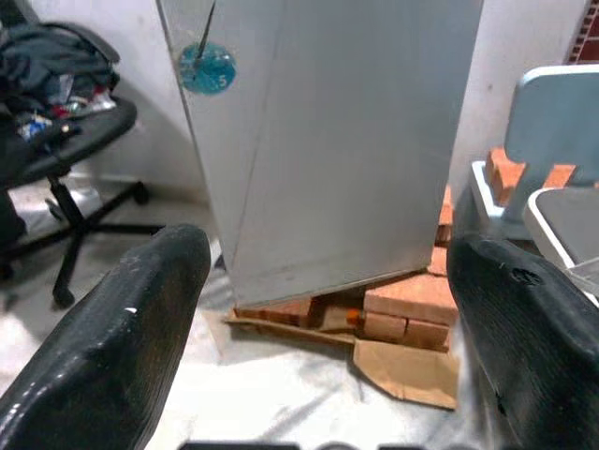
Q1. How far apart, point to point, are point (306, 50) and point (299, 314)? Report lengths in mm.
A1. I get 642mm.

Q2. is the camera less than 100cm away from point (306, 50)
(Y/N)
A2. Y

